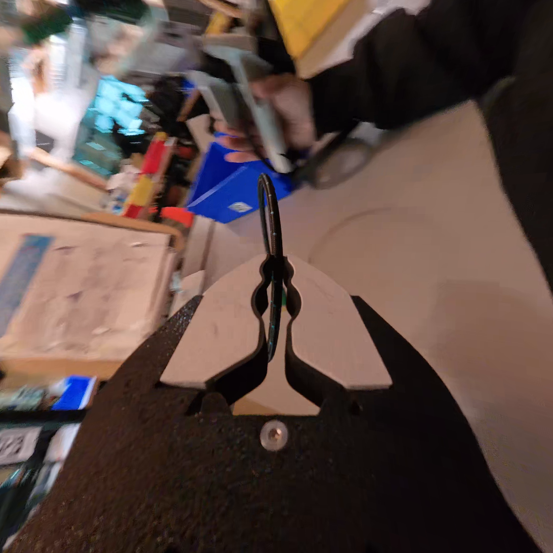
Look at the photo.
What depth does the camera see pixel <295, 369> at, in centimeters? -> Depth: 7 centimeters.
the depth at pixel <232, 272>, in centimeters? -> Pixel <232, 272> sits about 11 centimeters away.
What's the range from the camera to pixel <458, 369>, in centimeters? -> 18 centimeters or so.
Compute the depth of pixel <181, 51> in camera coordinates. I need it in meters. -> The depth is 0.19 meters.
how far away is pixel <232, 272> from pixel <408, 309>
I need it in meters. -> It comes to 0.18 meters.
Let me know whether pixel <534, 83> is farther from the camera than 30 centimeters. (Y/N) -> N
